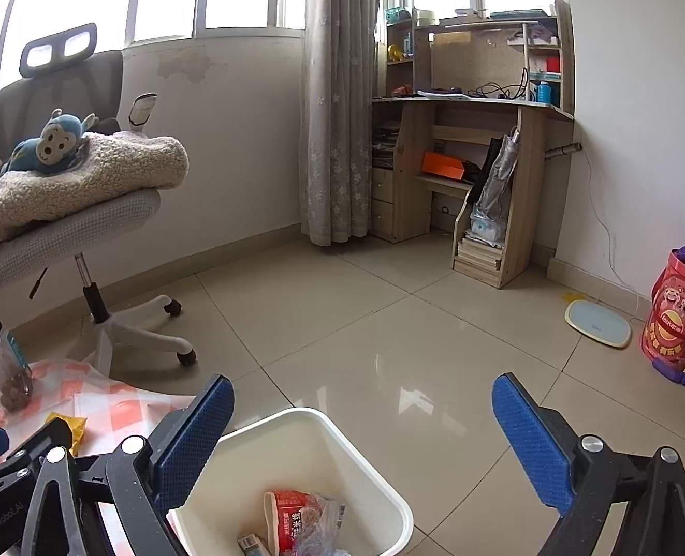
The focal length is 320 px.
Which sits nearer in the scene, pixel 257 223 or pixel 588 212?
pixel 588 212

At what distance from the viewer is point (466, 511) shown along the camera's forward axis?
43.3 cm

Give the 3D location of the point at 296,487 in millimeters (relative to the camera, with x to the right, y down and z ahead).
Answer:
(-75, 318, 409)

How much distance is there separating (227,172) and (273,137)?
0.272 metres

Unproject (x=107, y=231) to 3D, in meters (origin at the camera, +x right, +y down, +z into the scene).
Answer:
(-0.477, -0.098, 0.515)

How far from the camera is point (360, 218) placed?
1.489 metres

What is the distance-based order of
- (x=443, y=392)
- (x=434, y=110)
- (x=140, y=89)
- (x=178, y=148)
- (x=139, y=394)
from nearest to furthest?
(x=139, y=394), (x=178, y=148), (x=443, y=392), (x=140, y=89), (x=434, y=110)

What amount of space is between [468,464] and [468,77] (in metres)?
1.619

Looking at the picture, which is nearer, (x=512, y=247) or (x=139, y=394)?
(x=139, y=394)

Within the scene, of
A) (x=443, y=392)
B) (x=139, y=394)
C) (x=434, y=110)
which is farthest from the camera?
(x=434, y=110)

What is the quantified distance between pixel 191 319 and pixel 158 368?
25.6cm

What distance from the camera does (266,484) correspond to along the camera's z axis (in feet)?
1.258

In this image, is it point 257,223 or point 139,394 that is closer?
point 139,394

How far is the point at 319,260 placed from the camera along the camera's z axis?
141.1 cm

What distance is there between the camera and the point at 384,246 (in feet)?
5.012

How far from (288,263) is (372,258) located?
0.373m

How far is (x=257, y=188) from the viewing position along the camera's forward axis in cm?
143.4

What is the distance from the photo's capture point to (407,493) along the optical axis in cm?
48.9

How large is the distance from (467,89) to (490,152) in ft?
1.988

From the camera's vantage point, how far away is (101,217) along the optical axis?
0.491 m

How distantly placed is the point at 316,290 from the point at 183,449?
111.1 centimetres

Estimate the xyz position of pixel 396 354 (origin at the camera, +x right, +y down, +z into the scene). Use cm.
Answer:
(14.8, 21.0, 85.8)

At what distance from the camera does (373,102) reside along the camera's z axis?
4.276ft
